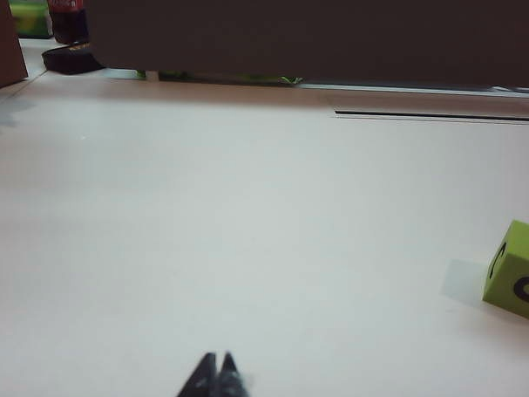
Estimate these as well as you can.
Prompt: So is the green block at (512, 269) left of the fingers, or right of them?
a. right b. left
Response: a

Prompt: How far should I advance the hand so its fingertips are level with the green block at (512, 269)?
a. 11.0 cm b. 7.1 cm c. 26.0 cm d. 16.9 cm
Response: d

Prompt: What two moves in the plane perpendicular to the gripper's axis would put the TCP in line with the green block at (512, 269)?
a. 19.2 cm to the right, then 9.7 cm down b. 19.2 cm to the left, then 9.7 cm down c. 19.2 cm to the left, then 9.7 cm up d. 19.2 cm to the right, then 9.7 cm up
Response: a

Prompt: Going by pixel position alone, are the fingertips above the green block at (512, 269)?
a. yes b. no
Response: b

